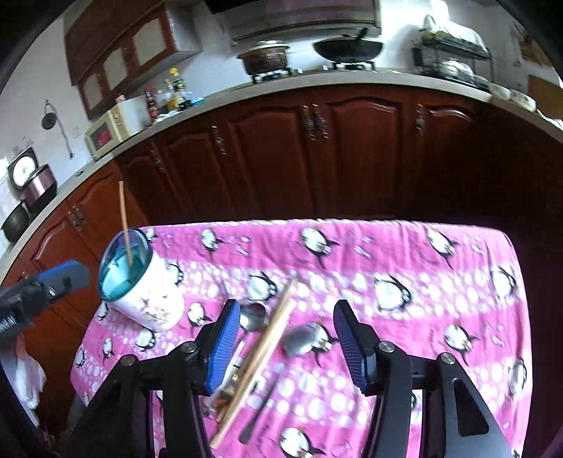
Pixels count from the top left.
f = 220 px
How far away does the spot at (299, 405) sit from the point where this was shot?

around 19.7 cm

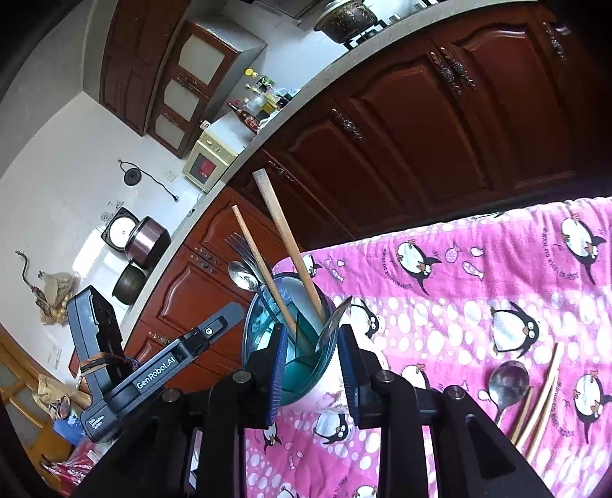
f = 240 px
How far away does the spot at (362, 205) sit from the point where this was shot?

around 101.0 cm

